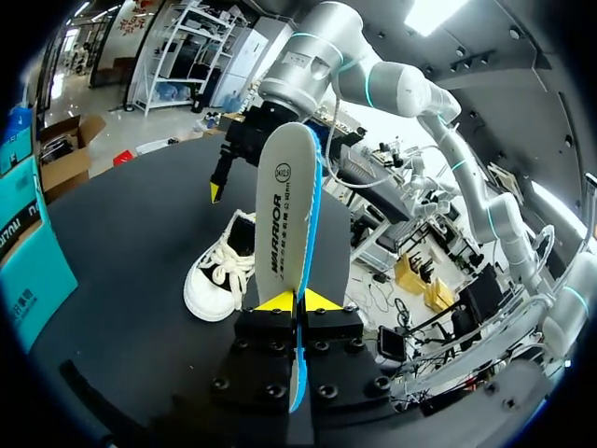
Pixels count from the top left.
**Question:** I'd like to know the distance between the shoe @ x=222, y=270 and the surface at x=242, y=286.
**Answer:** 4.4 cm

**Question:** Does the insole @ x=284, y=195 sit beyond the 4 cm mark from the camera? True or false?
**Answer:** true

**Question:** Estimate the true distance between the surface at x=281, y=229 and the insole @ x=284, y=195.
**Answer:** 1.9 cm

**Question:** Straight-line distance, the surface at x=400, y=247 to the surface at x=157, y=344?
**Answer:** 255.3 cm

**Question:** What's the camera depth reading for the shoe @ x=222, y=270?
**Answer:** 25.3 cm

